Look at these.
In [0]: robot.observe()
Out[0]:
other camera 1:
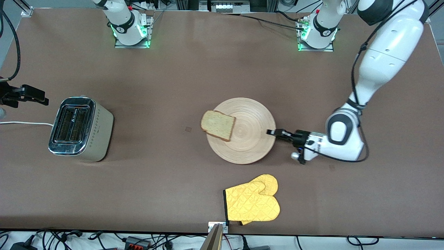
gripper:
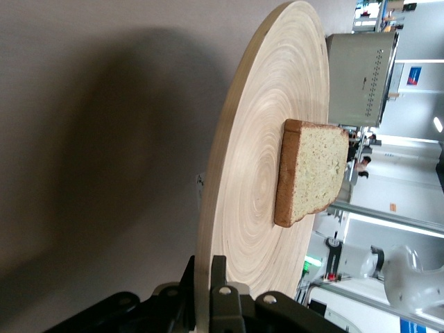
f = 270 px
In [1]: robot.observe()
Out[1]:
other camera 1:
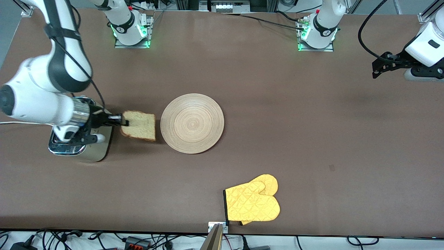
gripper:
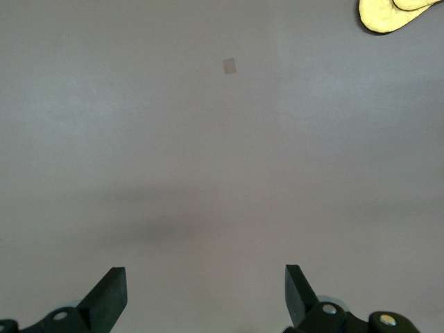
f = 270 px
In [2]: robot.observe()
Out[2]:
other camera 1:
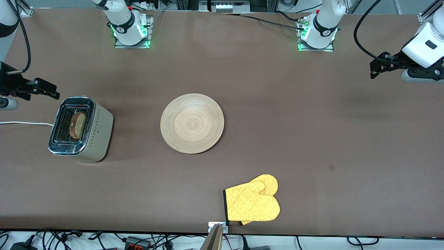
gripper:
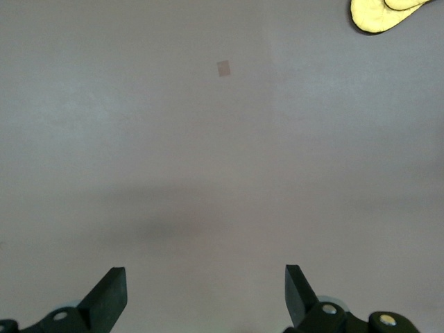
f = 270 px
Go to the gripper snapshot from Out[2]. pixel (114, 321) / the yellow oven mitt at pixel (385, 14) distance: 64.6 cm
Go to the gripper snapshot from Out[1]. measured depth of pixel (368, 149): 55.7 cm
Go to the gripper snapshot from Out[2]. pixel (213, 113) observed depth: 57.3 cm
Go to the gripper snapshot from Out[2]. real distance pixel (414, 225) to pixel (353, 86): 33.0 cm
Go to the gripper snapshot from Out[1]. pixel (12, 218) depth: 63.3 cm
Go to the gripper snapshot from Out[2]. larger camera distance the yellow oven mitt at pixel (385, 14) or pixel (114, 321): the yellow oven mitt at pixel (385, 14)
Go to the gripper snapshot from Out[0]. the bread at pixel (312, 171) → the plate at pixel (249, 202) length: 10.6 cm
